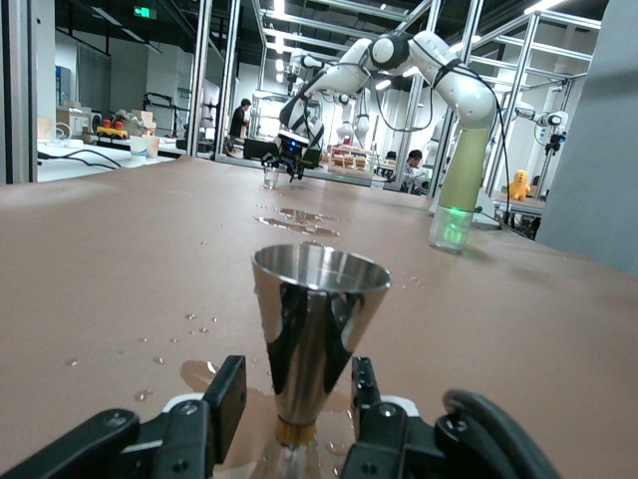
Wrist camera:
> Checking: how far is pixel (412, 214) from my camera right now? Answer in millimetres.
1194 millimeters
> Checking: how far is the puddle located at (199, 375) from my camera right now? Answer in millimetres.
251 millimeters
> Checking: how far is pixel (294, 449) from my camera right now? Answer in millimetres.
145 millimeters
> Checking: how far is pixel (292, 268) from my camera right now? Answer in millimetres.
146 millimeters
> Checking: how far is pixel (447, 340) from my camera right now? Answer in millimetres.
367 millimeters
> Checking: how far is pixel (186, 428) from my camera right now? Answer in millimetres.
106 millimeters
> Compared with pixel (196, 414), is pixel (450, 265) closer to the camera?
Nope
